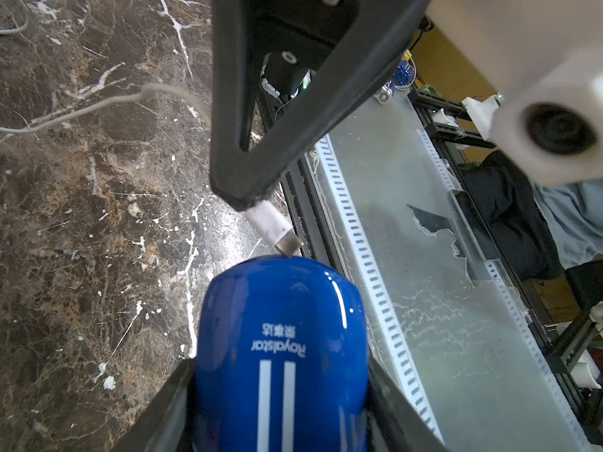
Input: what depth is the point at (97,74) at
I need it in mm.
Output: Roughly 277 mm
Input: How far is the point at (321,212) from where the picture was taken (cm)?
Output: Roughly 38.6 cm
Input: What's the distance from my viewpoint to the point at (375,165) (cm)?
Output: Roughly 51.2 cm
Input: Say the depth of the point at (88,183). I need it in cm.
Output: Roughly 23.1 cm
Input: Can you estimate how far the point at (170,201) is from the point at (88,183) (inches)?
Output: Roughly 3.0 in
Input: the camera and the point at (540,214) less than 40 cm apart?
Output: No
